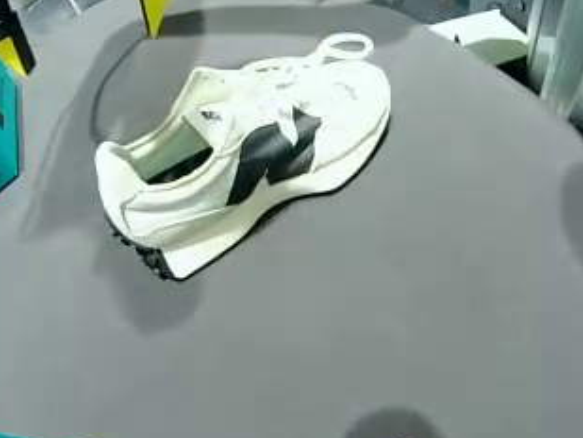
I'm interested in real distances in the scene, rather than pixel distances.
The straight-line distance between the point at column 553, row 101 and the point at column 327, row 378 is 73.8 cm.
Taking depth into account, the point at column 40, row 157 and the point at column 570, row 431 are 67.4 cm apart.
The distance from the point at column 346, row 138 to the point at column 366, row 437 is 23.9 cm.
Seen from the camera, the point at column 346, row 138 lies at a depth of 34.2 cm.
From the look of it, the point at column 531, row 72 is 74.5 cm from the camera.
The distance from the camera to the point at column 553, row 101 is 65.8 cm.
Depth comparison of the point at column 327, row 378 and the point at column 40, row 157: the farther is the point at column 40, row 157.
